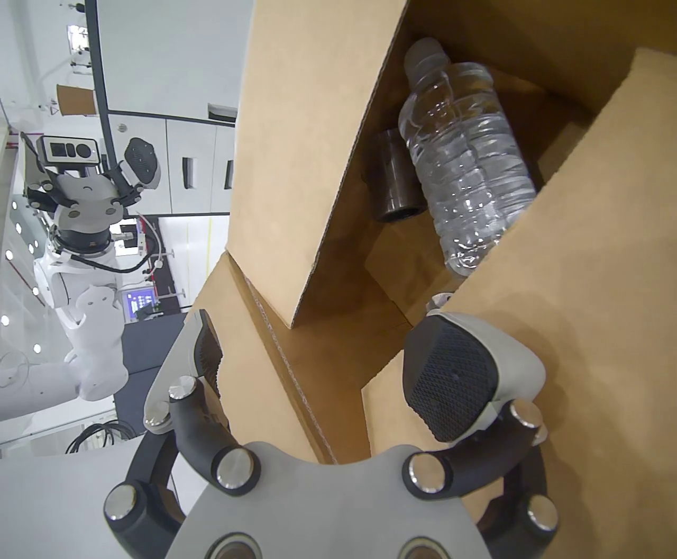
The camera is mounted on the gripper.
What's the camera depth reading for pixel (170,88)?
Approx. 56.3 centimetres.
how far is pixel (249,321) from pixel (226,153) in real life
Approx. 74.8 centimetres.
Give the depth of pixel (230,389) relative to the camera.
Approx. 24.2 centimetres.
Work out how much farther pixel (205,74) lies from the camera than pixel (249,321) does.
Approx. 35.0 centimetres.
So how far away from us is pixel (104,212) in this picture?
Approx. 28.8 centimetres.
Not the pixel distance, the real one: how far is pixel (230,389) from pixel (170,88)?
Approx. 70.2 centimetres.
